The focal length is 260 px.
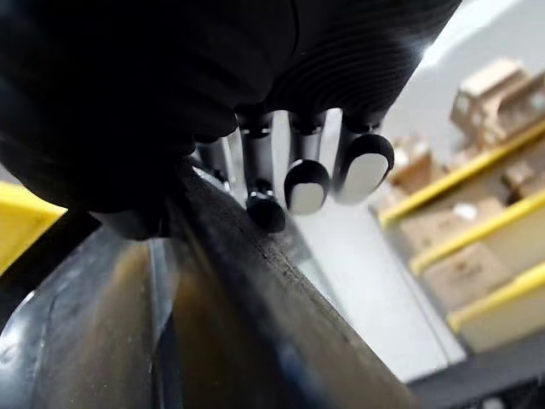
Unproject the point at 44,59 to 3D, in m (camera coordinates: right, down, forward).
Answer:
(-0.038, -0.027, 0.043)

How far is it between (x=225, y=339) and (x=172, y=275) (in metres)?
0.03

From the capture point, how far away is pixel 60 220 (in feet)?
0.54

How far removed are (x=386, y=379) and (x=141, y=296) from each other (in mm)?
70

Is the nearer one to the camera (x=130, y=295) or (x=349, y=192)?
(x=130, y=295)

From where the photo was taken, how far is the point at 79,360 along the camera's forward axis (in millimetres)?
87

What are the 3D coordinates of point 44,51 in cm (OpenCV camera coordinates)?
(-3.7, -2.8, 4.2)

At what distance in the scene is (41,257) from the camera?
5.35 inches

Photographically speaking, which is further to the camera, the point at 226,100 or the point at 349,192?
the point at 349,192

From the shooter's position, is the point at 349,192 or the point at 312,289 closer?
the point at 312,289

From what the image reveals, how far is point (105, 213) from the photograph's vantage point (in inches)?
2.82

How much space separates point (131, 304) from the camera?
0.08 m

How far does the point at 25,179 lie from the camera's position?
0.06m

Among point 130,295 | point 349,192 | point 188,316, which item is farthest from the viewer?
point 349,192

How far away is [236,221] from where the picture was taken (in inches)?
2.99

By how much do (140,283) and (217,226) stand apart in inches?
1.49

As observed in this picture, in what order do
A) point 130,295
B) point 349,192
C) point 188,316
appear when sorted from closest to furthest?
point 188,316
point 130,295
point 349,192

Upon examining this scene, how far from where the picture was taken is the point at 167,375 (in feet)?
0.23

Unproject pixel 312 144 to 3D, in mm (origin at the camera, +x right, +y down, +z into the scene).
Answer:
(19, -30, 109)

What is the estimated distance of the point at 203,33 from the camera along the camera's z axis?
0.05m

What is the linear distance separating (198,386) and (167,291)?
0.083ft
